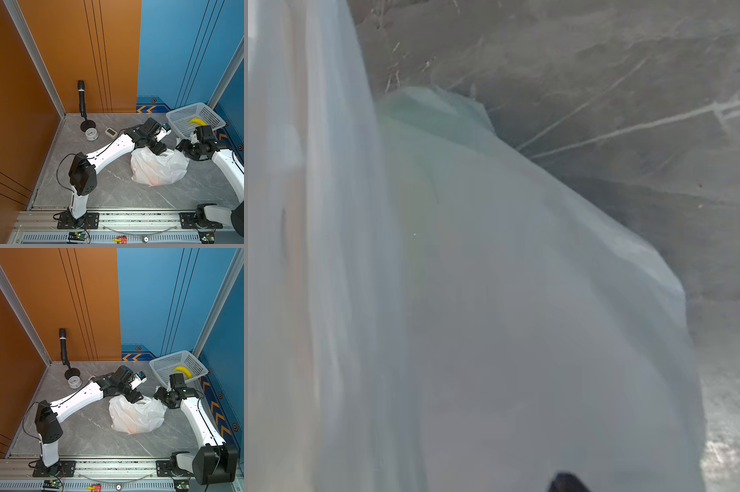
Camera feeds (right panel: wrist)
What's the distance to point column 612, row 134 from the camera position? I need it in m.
0.227 meters.
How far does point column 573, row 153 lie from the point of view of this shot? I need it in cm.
23.1 centimeters.
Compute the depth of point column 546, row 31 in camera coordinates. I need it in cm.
22.4 centimeters.
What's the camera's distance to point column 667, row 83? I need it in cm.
22.0 centimeters.
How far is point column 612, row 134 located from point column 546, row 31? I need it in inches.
1.8 inches.
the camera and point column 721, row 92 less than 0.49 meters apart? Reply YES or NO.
YES.
